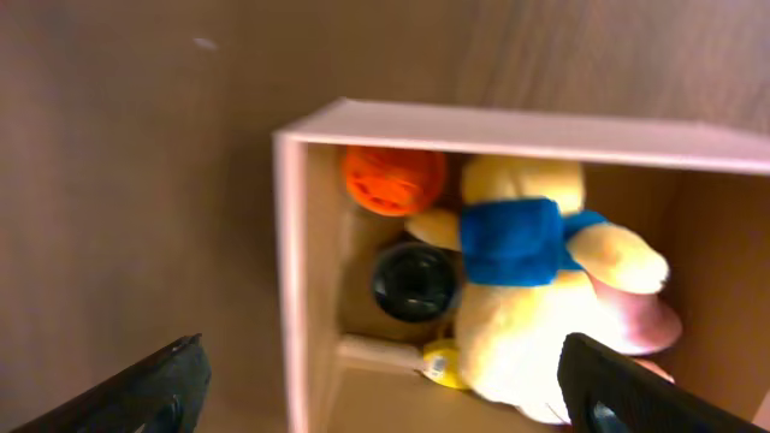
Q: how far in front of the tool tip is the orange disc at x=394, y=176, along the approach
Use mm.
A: 105
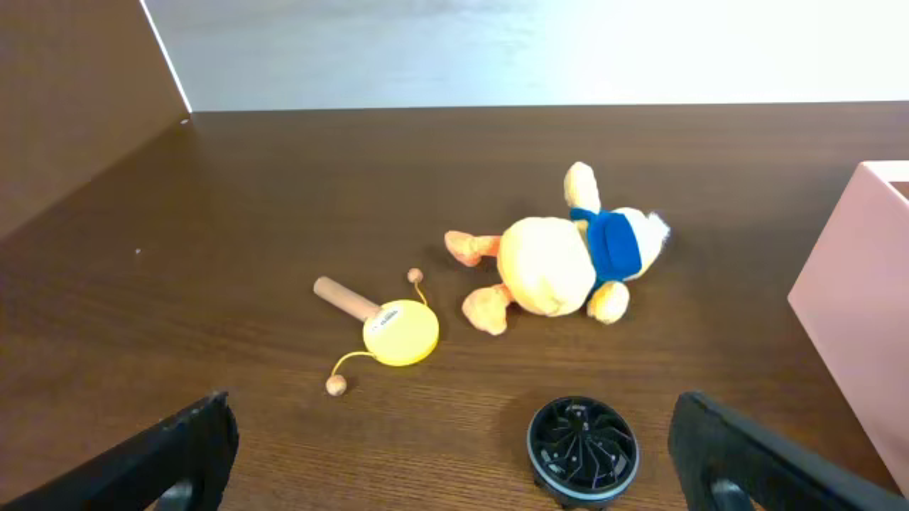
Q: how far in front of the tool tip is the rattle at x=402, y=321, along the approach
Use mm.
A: 188
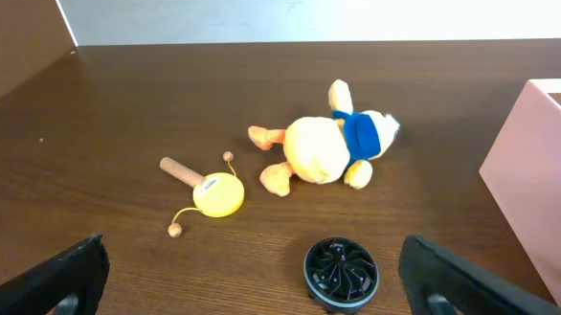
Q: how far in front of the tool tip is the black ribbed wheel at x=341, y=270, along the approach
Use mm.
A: 86
